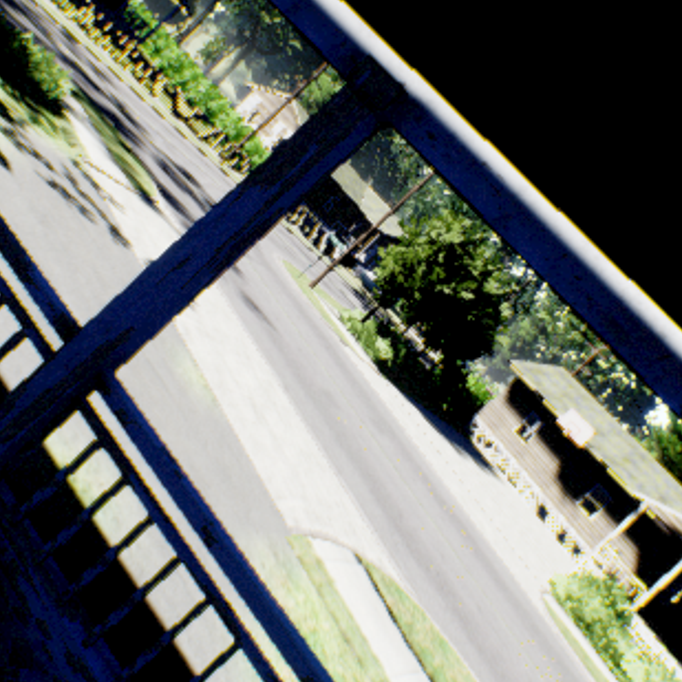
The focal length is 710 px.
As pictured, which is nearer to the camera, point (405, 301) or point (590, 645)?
point (590, 645)

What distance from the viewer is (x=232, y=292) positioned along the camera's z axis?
711 inches

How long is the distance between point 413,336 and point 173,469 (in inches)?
2411

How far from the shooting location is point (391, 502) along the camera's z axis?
15.8 metres

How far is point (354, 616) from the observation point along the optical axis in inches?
381

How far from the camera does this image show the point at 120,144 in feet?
65.0

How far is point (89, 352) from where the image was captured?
4.05 metres

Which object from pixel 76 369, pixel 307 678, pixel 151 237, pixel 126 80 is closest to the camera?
pixel 307 678

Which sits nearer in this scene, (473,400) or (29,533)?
(29,533)

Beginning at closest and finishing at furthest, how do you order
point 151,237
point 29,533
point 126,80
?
point 29,533 < point 151,237 < point 126,80

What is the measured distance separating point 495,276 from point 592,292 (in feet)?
98.7

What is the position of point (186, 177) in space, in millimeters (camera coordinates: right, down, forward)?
(-5574, -6090, 25654)

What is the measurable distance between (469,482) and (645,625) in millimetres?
10633

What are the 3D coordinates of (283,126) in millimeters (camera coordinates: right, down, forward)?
(-5033, -19501, 62105)

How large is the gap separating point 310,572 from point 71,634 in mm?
6010

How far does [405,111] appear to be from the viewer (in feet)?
12.5

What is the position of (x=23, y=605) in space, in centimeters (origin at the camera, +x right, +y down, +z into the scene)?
(-168, 138, 408)

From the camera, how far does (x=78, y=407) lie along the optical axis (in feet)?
13.5

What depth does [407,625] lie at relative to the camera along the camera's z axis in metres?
11.0

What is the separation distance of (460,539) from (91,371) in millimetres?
15993

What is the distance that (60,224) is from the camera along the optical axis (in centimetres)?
1168

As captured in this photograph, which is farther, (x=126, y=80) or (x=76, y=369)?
(x=126, y=80)

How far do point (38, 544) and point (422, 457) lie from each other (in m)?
19.2
